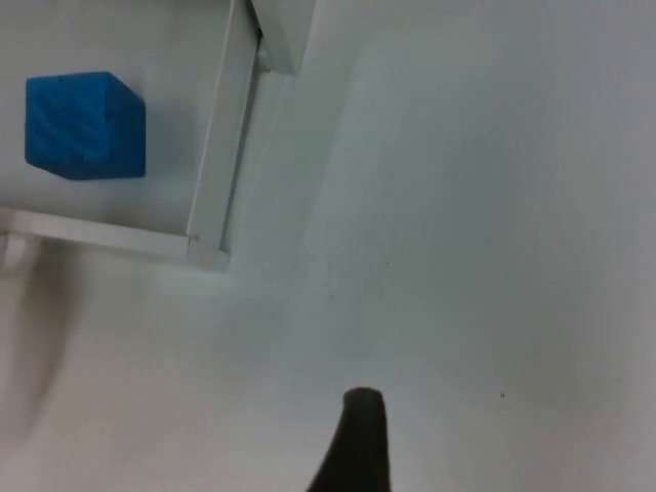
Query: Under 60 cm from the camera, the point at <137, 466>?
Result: Yes.
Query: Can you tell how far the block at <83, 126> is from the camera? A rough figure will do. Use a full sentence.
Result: The block at <83, 126> appears at a camera distance of 35 cm.
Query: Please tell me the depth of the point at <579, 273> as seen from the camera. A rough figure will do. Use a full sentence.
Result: In this image, the depth of the point at <579, 273> is roughly 37 cm.
